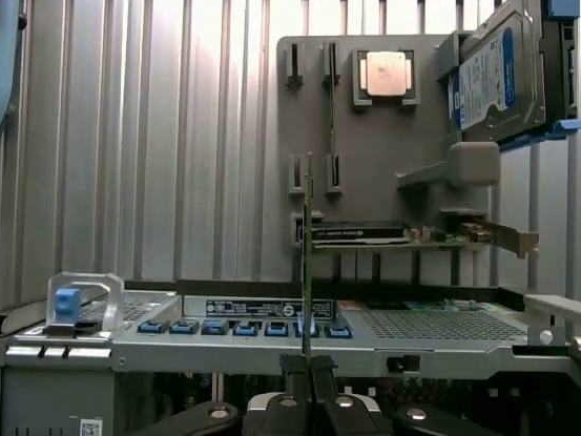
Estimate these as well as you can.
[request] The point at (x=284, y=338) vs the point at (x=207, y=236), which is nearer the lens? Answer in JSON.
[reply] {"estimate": "point at (x=284, y=338)"}
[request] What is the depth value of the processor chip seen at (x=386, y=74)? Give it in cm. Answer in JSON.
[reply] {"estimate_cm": 39.7}
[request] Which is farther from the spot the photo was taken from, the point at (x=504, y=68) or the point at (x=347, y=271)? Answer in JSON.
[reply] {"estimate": "point at (x=347, y=271)"}
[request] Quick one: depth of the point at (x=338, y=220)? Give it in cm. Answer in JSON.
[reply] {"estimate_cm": 40.7}
